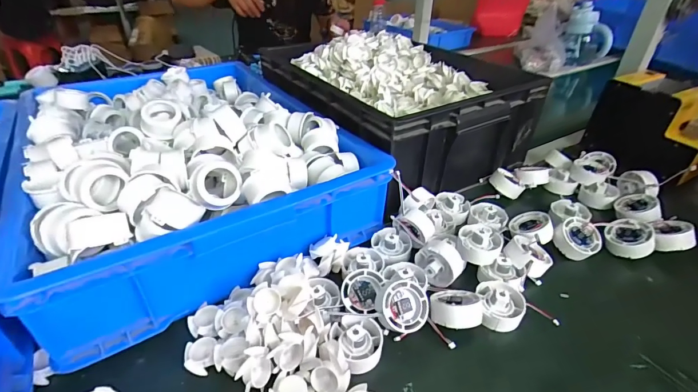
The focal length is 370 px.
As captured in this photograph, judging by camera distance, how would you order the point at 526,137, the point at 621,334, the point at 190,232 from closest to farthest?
the point at 190,232, the point at 621,334, the point at 526,137

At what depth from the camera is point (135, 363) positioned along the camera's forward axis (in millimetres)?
371

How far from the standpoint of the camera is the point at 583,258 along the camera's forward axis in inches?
19.23

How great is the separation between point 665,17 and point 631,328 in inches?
25.21

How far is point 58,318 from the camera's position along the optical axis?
32.9 centimetres

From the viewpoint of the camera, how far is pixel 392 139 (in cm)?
47.4

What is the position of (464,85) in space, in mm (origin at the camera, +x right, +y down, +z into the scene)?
(220, -211, 698)

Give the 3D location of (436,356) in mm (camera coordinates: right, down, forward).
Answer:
(91, 167, 381)

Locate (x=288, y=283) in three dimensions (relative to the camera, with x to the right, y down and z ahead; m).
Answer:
(-0.066, 0.095, 0.398)

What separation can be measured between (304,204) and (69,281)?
0.749 feet

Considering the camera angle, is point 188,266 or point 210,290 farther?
point 210,290

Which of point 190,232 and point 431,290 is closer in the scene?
point 190,232

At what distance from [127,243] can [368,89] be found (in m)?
0.47

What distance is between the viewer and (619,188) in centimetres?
59.8

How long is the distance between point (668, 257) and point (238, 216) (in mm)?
585

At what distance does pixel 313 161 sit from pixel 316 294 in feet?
0.57

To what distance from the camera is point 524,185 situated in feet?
2.03

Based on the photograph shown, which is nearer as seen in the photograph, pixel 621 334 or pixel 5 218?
pixel 5 218

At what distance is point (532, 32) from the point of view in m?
1.23

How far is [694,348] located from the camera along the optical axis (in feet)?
1.38

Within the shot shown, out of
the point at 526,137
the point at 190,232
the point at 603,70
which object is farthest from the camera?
the point at 603,70

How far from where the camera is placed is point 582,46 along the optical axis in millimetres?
1236

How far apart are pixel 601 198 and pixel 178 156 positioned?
24.61 inches
